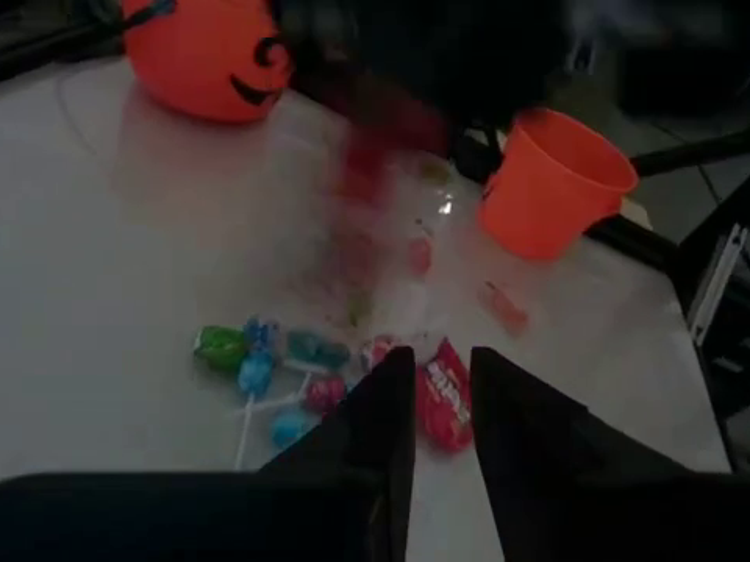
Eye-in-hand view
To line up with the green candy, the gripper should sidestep left.
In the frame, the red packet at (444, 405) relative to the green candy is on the right.
